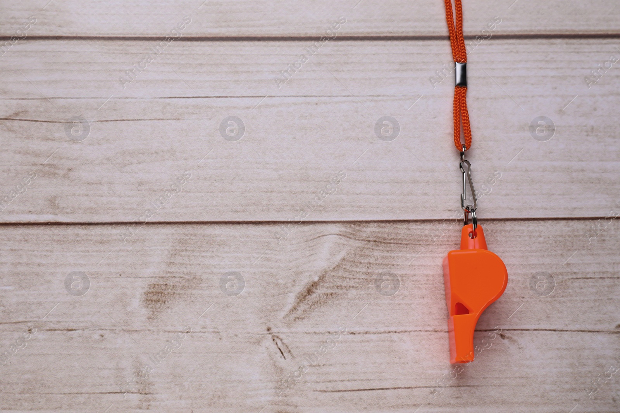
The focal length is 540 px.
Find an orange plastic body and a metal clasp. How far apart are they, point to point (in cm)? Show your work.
Orange plastic body: pixel (471, 290), depth: about 21.5 cm
Metal clasp: pixel (464, 194), depth: about 23.2 cm
Offset across the image: about 3.9 cm
Depth offset = 23.2 - 21.5 = 1.7 cm
Straight-line distance = sqrt(offset across the image^2 + depth offset^2) = sqrt(3.9^2 + 1.7^2) = 4.3 cm
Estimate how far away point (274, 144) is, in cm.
23.8
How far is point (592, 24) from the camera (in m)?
0.242
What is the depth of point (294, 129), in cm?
23.9
